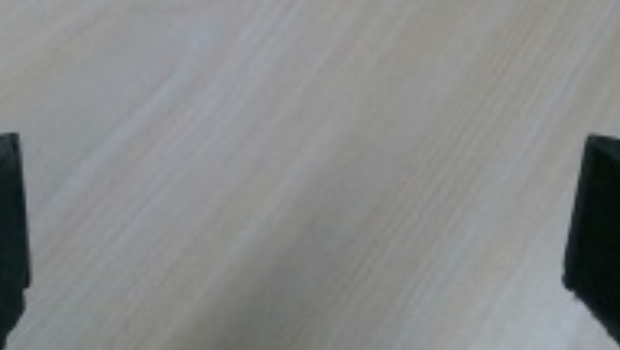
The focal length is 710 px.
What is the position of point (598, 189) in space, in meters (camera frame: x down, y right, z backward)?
(0.002, 0.038, -0.097)

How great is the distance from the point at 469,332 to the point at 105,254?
0.299 feet

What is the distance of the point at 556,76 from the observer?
0.219 meters

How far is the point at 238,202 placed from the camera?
0.182 m

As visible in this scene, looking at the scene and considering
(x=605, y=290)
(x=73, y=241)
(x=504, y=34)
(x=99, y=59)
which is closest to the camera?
(x=605, y=290)

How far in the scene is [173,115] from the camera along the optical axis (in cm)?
18.8

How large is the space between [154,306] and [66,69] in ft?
0.230

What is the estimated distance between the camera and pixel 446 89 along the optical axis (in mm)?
209

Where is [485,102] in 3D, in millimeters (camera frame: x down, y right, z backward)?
(-22, 50, -210)

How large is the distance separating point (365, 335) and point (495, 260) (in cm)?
4.1

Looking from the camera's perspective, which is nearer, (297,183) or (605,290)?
(605,290)

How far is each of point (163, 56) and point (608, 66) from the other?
0.136m

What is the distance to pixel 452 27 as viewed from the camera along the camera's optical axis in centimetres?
21.9

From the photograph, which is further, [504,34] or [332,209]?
[504,34]

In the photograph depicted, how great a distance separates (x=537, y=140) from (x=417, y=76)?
3.8cm

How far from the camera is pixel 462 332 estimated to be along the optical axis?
180 millimetres

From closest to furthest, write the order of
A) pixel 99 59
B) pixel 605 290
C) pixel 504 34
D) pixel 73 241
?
pixel 605 290 → pixel 73 241 → pixel 99 59 → pixel 504 34

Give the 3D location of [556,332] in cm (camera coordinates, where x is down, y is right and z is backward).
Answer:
(3.9, 6.1, -18.5)

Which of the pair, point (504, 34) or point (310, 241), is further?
point (504, 34)

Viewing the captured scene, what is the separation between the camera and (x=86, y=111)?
0.601ft

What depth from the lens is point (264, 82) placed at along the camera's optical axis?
19.8 centimetres

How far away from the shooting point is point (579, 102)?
0.709 ft

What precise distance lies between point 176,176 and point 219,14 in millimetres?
53
